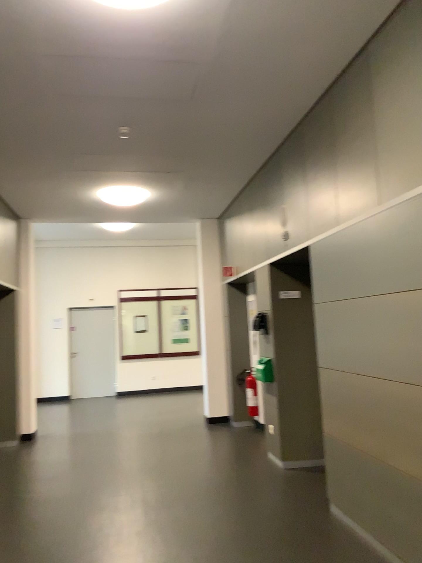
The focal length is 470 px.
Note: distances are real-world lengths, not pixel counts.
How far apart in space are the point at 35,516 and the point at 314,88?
12.7ft

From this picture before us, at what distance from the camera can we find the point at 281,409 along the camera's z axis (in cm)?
477

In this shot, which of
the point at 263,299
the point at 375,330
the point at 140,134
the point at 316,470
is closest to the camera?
the point at 375,330

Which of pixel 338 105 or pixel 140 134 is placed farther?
pixel 140 134

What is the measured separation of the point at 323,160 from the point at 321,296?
3.36ft

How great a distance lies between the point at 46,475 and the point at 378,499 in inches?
129

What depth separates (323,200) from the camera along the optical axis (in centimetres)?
350

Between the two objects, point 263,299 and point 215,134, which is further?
point 263,299

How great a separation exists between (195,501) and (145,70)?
3.27 metres

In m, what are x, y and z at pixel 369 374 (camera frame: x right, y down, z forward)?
(0.97, 0.58, 2.90)

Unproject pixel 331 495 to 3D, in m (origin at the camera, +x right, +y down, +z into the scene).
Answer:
(0.89, 1.60, 3.49)

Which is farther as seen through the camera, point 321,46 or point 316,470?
point 316,470

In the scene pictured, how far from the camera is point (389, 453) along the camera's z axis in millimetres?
2703

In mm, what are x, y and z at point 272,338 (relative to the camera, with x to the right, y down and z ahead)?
(632, 612, 4883)

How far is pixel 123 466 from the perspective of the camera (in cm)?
481

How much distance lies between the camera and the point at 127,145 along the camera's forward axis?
4180 mm

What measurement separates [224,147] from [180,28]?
69.0 inches

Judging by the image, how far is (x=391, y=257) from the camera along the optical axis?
104 inches

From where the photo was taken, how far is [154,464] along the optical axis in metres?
4.82

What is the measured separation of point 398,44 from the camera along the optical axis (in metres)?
2.53

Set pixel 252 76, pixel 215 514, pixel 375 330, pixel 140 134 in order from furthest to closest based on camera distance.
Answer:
1. pixel 140 134
2. pixel 215 514
3. pixel 252 76
4. pixel 375 330

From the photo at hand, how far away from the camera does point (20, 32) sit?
261cm

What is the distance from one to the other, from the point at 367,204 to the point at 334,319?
90 cm
